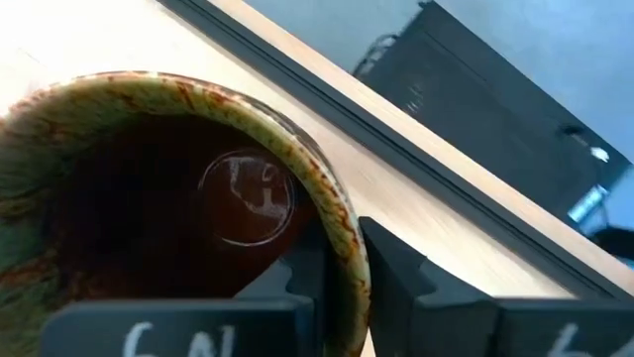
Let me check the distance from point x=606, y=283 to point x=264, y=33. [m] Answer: 0.292 m
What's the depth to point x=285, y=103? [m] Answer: 0.252 m
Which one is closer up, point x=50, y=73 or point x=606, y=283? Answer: point x=606, y=283
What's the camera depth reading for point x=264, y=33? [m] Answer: 0.239 m
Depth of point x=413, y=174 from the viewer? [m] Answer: 0.231 m
